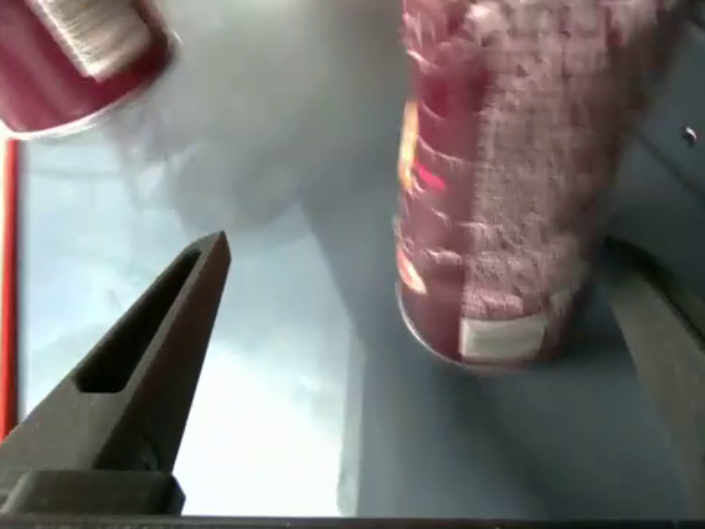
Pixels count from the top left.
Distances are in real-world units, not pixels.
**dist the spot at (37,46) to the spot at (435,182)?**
11.6 centimetres

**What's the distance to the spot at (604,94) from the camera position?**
7.8 centimetres

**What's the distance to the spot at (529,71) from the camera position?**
7.7 centimetres

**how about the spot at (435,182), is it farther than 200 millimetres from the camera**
no

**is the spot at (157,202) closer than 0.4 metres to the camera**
yes

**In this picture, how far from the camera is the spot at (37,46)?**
13.5 centimetres

